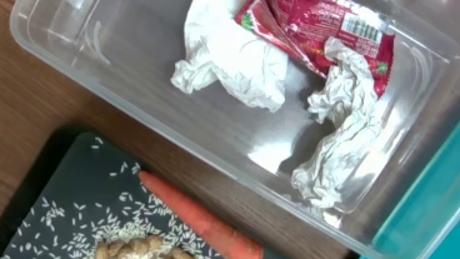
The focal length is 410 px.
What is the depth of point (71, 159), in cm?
37.3
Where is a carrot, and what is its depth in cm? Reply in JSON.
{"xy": [234, 245], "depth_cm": 34.4}
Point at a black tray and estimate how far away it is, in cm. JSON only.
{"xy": [81, 168], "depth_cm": 37.3}
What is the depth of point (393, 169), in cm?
35.8
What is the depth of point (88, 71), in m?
0.35
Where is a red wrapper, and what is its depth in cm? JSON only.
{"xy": [295, 18], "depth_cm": 30.9}
